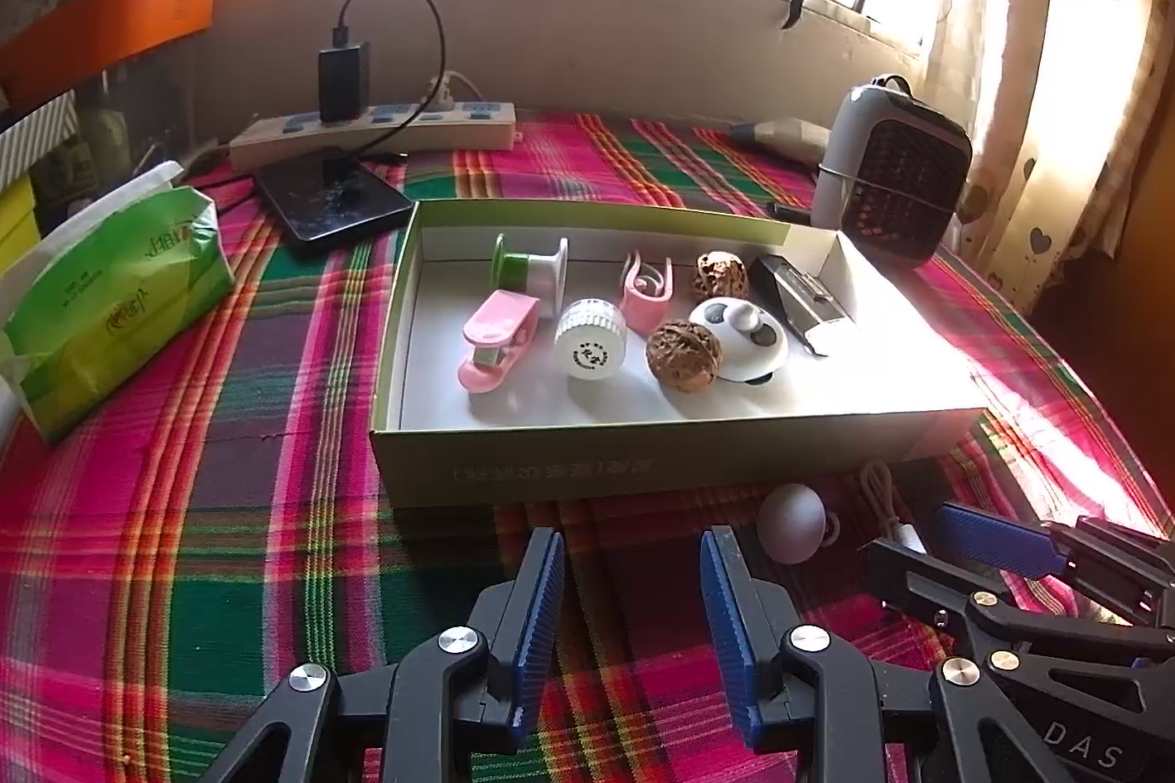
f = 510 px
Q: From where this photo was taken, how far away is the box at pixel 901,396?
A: The depth is 0.241 meters.
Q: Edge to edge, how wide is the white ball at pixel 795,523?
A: It measures about 0.023 meters.
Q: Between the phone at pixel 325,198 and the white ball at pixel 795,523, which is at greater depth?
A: The phone is farther.
